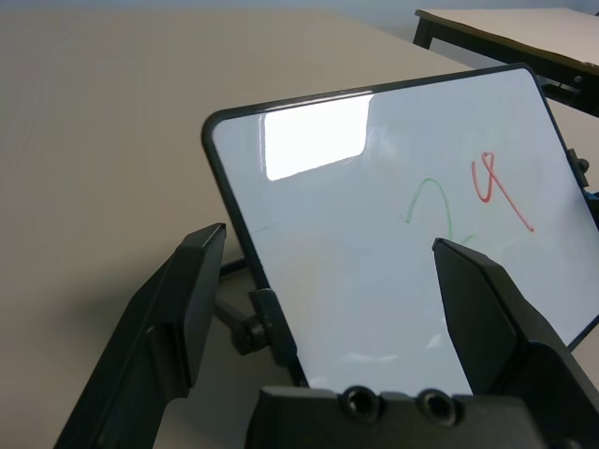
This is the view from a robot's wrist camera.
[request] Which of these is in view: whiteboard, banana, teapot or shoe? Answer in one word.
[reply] Whiteboard
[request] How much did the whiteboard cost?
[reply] I can't tell its price from the photo.
[request] Distance between the knob at (245, 331) and the point at (387, 192) please
Answer in cm. Answer in a sentence.
[reply] The distance from the knob at (245, 331) to the point at (387, 192) is 7.4 cm.
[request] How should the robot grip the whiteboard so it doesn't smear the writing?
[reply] Hold it by the frame
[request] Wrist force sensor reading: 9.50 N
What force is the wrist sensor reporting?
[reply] 9.50 N
[request] How far is the point at (347, 55) from where the picture was taken, in cm? Answer in a sentence.
[reply] From where the picture was taken, the point at (347, 55) is about 46.5 cm away.
[request] I want the one farther from the camera, the point at (41, 215) or the point at (387, 192). Answer in a sentence.
[reply] Measured from the camera, the farther of the point at (41, 215) and the point at (387, 192) is the point at (41, 215).
[request] what depth is the knob at (245, 331) at
Answer in cm. Answer in a sentence.
[reply] In camera coordinates, the knob at (245, 331) has a depth of 10.7 cm.
